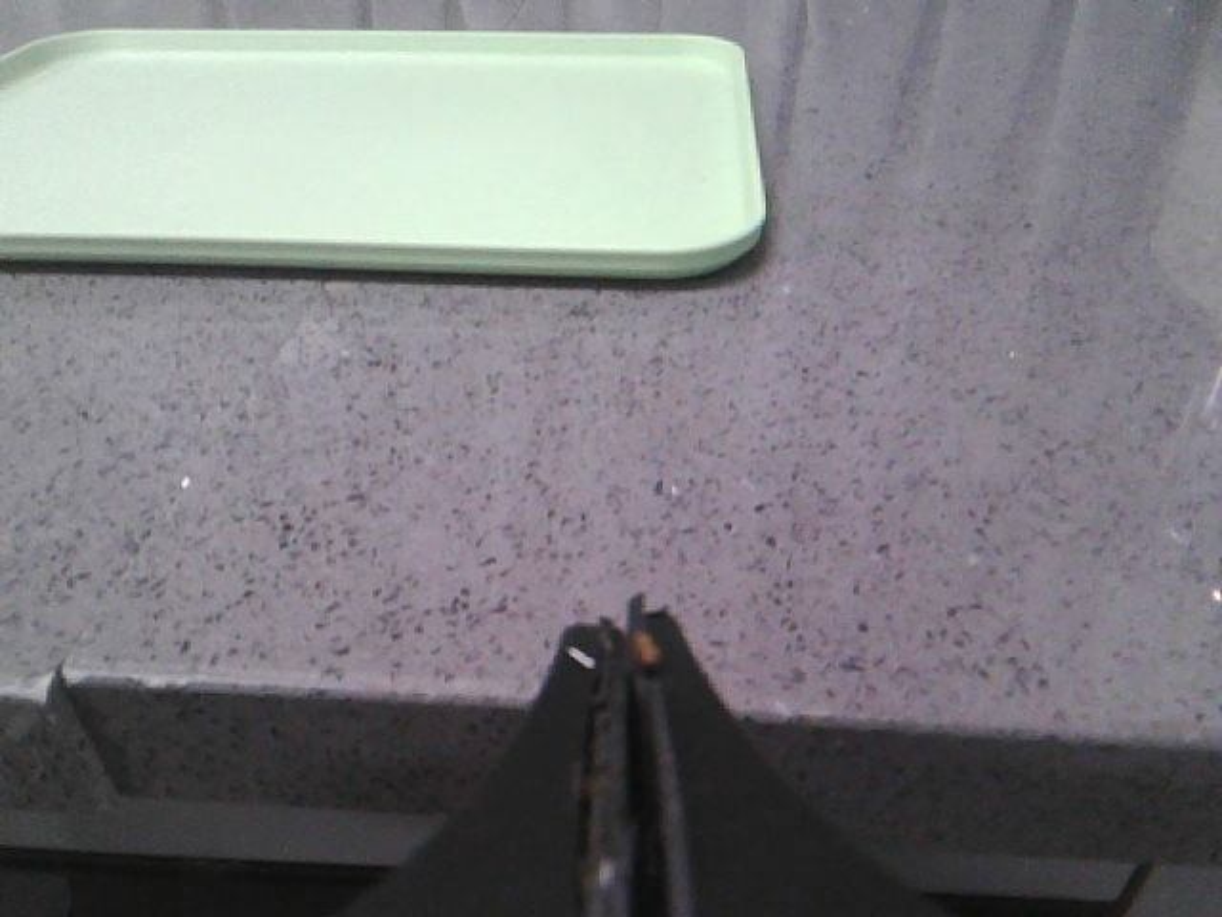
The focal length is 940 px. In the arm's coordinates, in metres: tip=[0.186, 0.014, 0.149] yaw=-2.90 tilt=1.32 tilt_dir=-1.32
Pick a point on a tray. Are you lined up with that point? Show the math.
Tray: at (380, 163)
Going straight down, the gripper lands at: (641, 893)
Gap right in the image ≈ -0.095 m
Gap up in the image ≈ 0.294 m
Image right, in the arm's axes = (cos(yaw), sin(yaw)) = (cos(-2.90), sin(-2.90)) = (-0.971, -0.239)
Image up, in the arm's axes = (-sin(yaw), cos(yaw)) = (0.239, -0.971)
Move = gap right * image right + gap up * image up = -0.095 * (-0.971, -0.239) + 0.294 * (0.239, -0.971) = (0.163, -0.263) m
New position = tip + move = (0.186, 0.014) + (0.163, -0.263) = (0.349, -0.249) m
Distance to move = sqrt(0.163^2 + (-0.263)^2) = 0.309 m
Lined up (within 0.02 m)? 0.309 >= 0.02, so no
